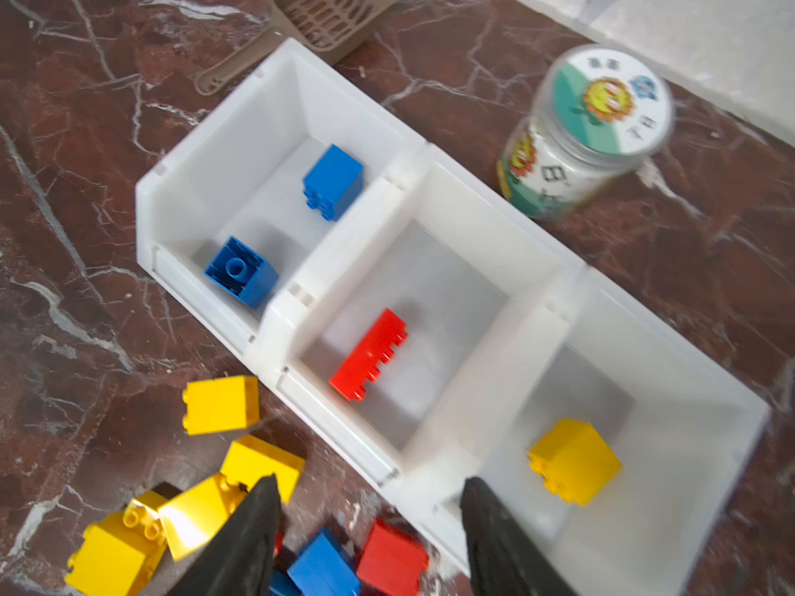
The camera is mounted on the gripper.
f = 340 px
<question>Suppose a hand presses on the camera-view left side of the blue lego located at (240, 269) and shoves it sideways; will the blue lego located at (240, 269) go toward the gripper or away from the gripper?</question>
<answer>toward the gripper</answer>
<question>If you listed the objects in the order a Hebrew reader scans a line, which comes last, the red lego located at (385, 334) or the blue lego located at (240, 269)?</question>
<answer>the blue lego</answer>
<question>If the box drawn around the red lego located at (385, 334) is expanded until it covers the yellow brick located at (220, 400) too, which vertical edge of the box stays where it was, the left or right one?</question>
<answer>right</answer>
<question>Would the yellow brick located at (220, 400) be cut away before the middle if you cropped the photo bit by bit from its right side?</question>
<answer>no</answer>
